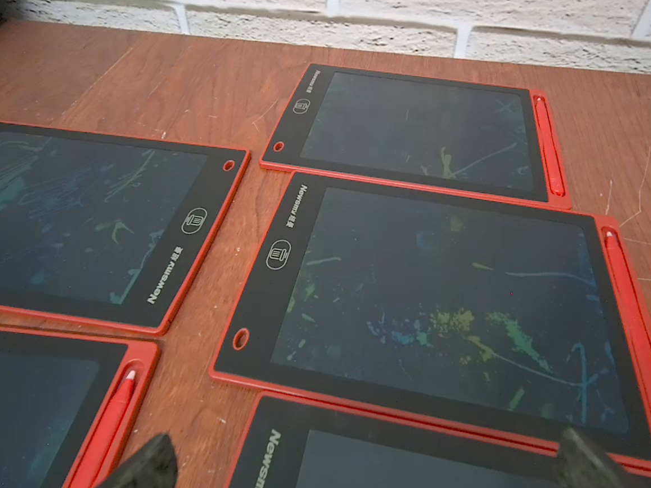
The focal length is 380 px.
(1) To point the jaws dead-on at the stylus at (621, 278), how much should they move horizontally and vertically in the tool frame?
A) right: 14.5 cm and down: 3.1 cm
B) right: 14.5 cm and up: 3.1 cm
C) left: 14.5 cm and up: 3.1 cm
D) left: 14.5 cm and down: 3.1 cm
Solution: A
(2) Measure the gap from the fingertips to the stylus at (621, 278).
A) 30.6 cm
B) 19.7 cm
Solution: B
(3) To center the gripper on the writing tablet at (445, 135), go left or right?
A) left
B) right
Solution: B
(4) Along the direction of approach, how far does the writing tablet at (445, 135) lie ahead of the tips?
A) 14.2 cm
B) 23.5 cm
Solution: B
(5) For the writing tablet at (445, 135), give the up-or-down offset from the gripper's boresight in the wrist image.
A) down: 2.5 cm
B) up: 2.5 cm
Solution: B
